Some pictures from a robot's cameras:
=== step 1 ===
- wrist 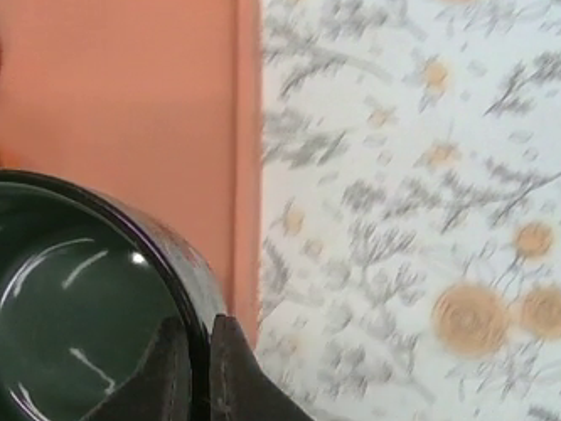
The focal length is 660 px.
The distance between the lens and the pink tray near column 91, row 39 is 0.372 metres.
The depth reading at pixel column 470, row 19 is 0.398 metres.
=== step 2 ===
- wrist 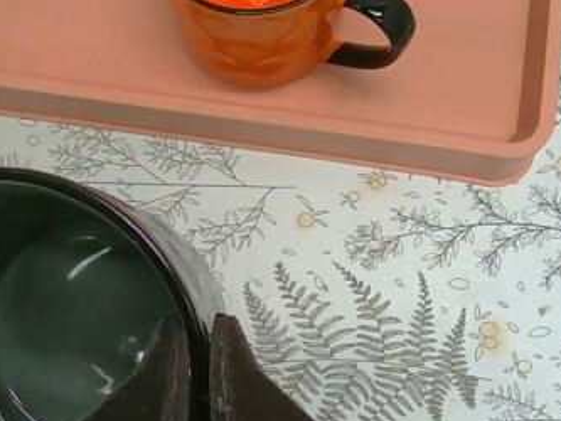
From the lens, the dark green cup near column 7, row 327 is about 0.183 metres away.
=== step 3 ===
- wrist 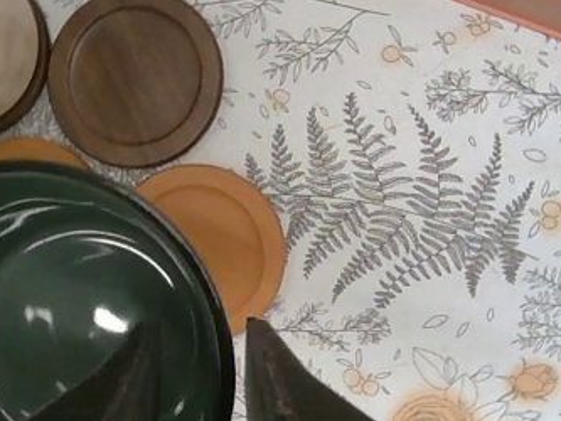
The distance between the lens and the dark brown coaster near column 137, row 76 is 0.329 metres.
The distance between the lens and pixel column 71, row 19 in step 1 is 0.375 metres.
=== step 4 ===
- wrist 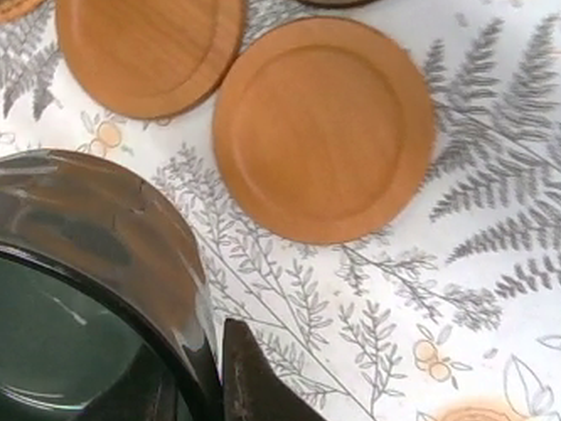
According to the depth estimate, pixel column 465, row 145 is 0.261 metres from the camera.
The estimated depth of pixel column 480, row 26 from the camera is 0.252 metres.
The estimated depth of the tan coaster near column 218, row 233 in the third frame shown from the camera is 0.330 metres.
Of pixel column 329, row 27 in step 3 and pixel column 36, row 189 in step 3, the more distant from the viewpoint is pixel column 329, row 27 in step 3.
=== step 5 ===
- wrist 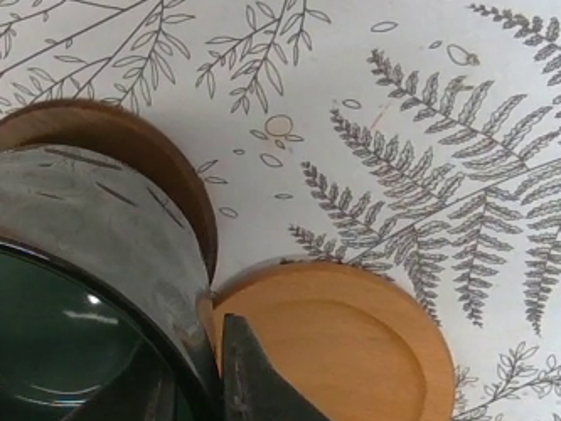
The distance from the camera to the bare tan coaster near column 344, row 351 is 0.218 metres.
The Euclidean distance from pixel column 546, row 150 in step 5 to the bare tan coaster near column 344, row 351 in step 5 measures 0.086 metres.
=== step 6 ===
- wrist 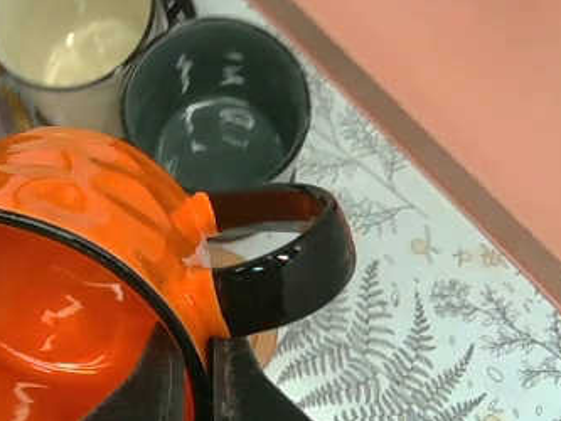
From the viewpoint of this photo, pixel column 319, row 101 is 0.419 metres away.
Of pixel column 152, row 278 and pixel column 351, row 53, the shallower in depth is pixel column 152, row 278.
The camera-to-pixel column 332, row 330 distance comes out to 0.383 metres.
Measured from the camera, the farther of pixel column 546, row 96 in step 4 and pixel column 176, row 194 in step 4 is pixel column 176, row 194 in step 4.
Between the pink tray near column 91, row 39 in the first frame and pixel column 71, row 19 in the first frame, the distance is 0.018 metres.
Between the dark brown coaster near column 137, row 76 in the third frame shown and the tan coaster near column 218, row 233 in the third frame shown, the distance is 0.088 metres.
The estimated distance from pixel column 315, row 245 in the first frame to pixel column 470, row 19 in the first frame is 0.159 metres.
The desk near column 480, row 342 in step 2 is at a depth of 0.338 metres.
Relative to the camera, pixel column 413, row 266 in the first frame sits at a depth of 0.365 metres.
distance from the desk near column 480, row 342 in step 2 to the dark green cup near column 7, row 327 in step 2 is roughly 0.239 metres
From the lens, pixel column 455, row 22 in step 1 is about 0.397 metres away.
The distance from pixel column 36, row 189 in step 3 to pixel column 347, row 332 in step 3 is 0.224 metres.
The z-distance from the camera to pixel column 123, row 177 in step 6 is 0.146 metres.
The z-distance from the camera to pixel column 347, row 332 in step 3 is 0.335 metres.
